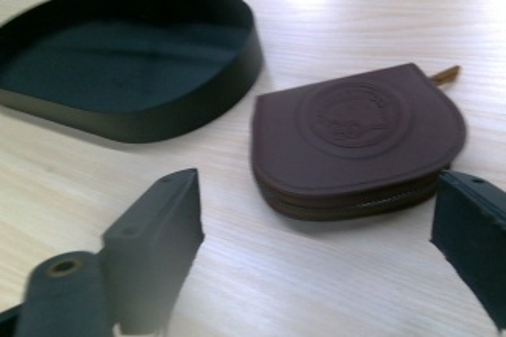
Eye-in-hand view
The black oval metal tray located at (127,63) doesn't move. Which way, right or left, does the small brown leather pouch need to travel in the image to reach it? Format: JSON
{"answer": "left"}
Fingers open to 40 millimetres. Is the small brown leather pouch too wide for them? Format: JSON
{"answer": true}
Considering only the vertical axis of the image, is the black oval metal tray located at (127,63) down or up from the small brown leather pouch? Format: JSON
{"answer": "up"}
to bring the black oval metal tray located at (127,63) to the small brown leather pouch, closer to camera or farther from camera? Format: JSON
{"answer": "closer"}
